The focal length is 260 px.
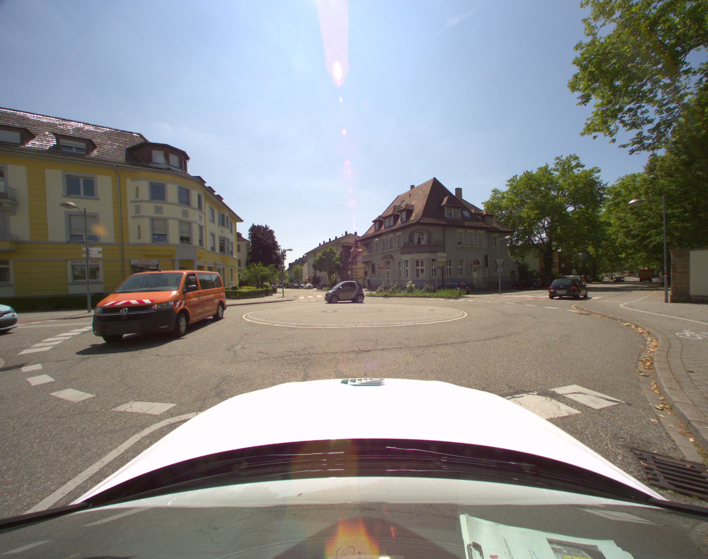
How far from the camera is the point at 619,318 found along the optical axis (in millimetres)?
9165

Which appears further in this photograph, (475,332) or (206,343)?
(475,332)

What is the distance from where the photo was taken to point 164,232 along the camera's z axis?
897 inches

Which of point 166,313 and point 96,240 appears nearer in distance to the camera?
point 166,313

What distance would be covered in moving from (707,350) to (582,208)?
4577 cm

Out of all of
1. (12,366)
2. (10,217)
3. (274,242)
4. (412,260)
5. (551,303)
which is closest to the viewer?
(12,366)

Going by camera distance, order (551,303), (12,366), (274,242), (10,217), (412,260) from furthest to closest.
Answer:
(274,242) > (412,260) > (10,217) > (551,303) > (12,366)

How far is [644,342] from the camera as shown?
6.08 meters

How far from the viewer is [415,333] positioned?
690cm

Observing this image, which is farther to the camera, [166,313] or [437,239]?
[437,239]

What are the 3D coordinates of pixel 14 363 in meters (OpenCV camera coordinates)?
(-7.37, 1.82, 5.67)

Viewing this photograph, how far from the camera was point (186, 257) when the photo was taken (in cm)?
2397

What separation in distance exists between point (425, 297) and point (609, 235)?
3261 centimetres

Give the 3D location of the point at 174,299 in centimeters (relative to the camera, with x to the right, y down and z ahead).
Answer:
(-510, 59, 735)

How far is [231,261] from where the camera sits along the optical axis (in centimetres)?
3855

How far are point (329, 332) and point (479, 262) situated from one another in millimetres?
33366

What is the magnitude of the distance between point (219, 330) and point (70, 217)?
22.5 m

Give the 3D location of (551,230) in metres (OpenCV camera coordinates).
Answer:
(26.64, -6.53, 36.66)

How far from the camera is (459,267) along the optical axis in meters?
33.9

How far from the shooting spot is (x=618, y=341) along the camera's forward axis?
6192mm

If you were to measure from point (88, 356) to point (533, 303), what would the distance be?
1940 cm

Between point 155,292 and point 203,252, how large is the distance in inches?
857

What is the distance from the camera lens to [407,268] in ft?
107
